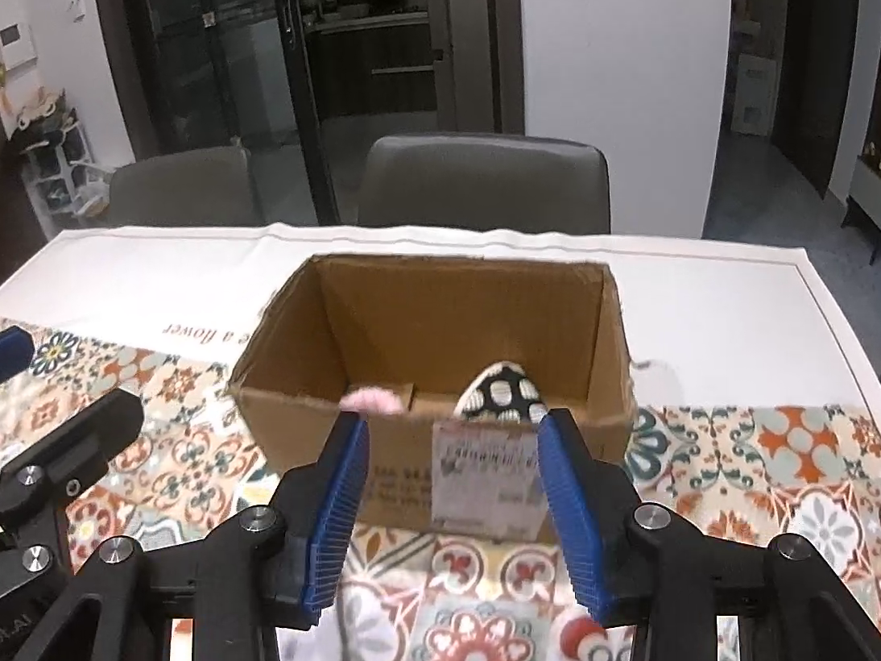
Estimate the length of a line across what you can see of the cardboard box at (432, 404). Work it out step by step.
Actual span: about 20.0 cm
Opposite edges: (427, 530), (439, 257)
Span in the image = sqrt((439 - 427)^2 + (530 - 257)^2) = 273 px
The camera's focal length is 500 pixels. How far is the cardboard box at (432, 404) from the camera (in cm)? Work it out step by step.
Depth = focal length * actual span / span in the image = 500 * 20.0 / 273 = 36.6 cm
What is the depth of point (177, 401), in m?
0.468
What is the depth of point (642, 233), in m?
1.541
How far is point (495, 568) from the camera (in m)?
0.318
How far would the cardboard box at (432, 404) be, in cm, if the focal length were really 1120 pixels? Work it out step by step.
Depth = focal length * actual span / span in the image = 1120 * 20.0 / 273 = 82.1 cm
